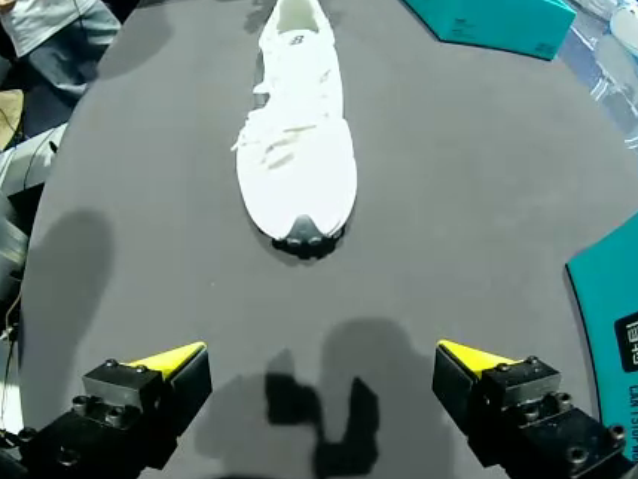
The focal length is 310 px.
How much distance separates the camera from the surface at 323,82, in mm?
249 millimetres
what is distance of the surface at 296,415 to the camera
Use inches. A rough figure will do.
8 inches
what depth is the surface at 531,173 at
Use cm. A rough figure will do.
32 centimetres
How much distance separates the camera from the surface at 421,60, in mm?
403 millimetres
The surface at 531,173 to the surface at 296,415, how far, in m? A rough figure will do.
0.36 metres
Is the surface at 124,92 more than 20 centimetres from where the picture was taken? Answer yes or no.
yes
